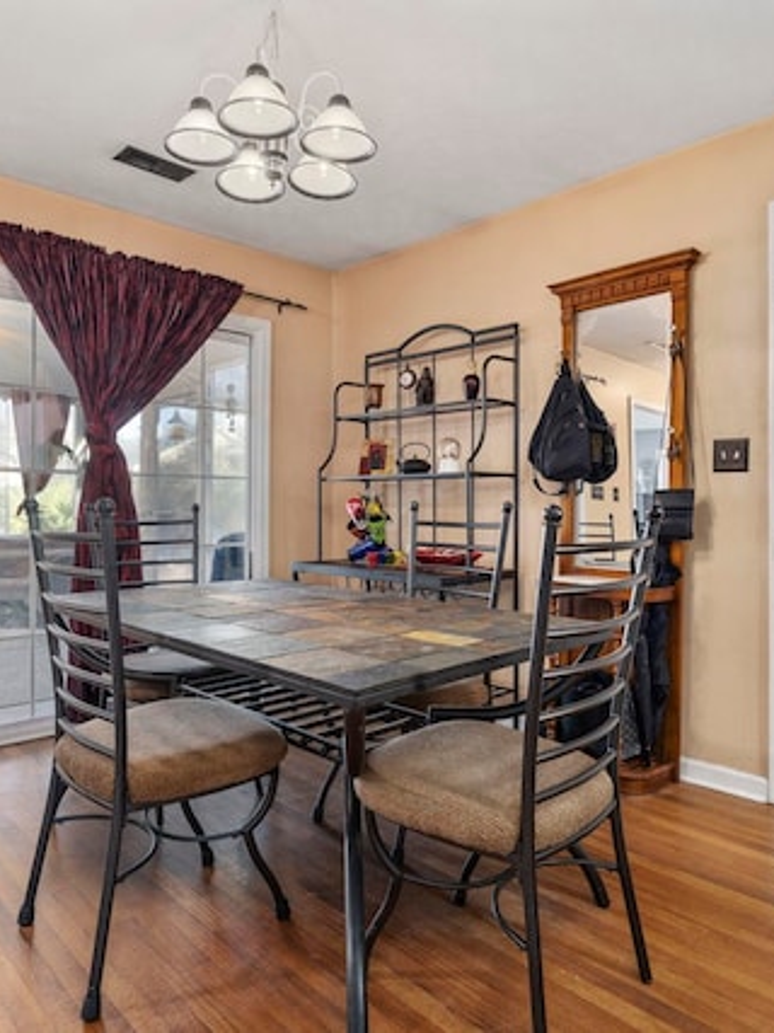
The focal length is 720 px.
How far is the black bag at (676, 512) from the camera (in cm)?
280.3
